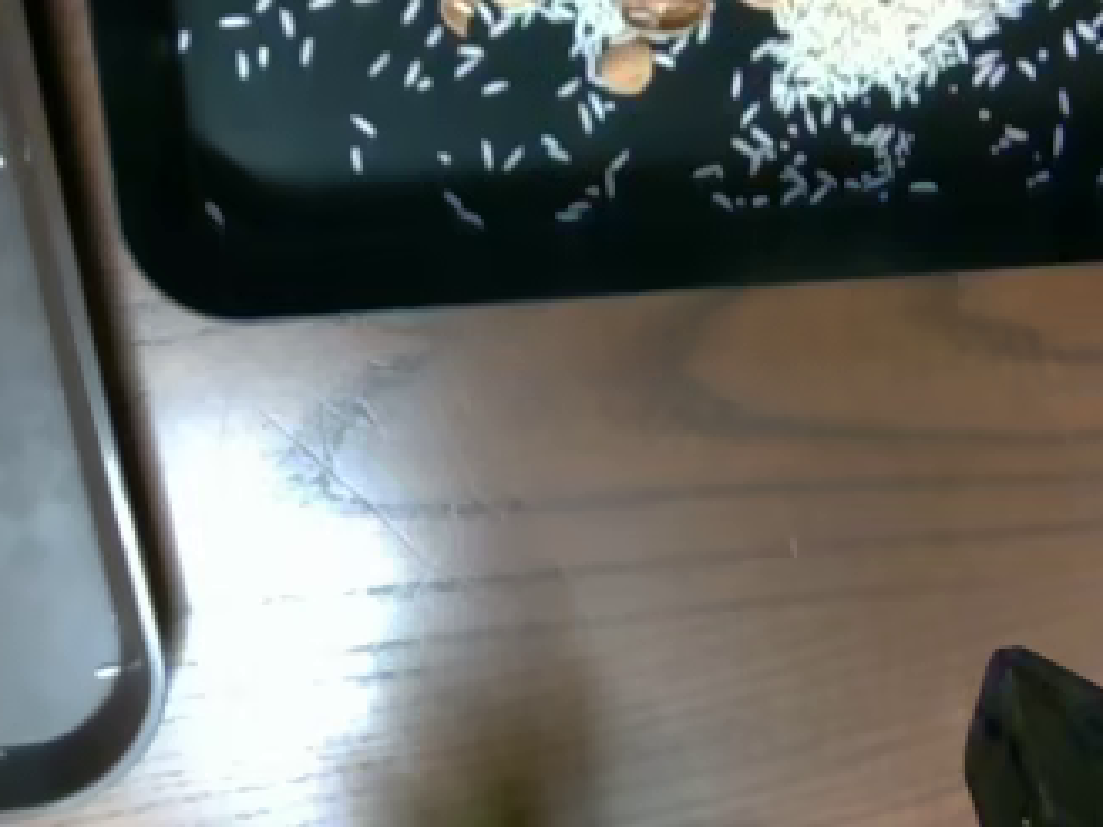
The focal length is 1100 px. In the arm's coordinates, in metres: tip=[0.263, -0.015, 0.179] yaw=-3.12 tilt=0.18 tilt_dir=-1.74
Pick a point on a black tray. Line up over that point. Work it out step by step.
Black tray: at (267, 233)
Where the gripper would land: (390, 334)
Gap right in the image ≈ -0.031 m
Gap up in the image ≈ 0.018 m
Image right, in the arm's axes = (cos(yaw), sin(yaw)) = (cos(-3.12), sin(-3.12)) = (-1.000, -0.022)
Image up, in the arm's axes = (-sin(yaw), cos(yaw)) = (0.022, -1.000)
Move = gap right · image right + gap up · image up = -0.031 · (-1.000, -0.022) + 0.018 · (0.022, -1.000) = (0.031, -0.017) m
Target = tip + move = (0.263, -0.015) + (0.031, -0.017) = (0.294, -0.032) m
Distance to move = √(0.031² + (-0.017)²) = 0.035 m
Lined up before the move (within 0.02 m)? 0.035 ≥ 0.02, so no
